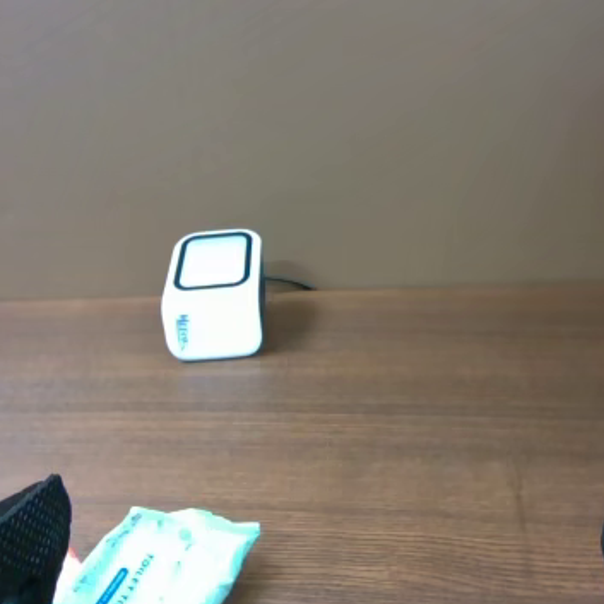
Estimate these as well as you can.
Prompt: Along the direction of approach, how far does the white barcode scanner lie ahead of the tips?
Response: 395 mm more.

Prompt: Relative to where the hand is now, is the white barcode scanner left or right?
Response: From what I can see, left.

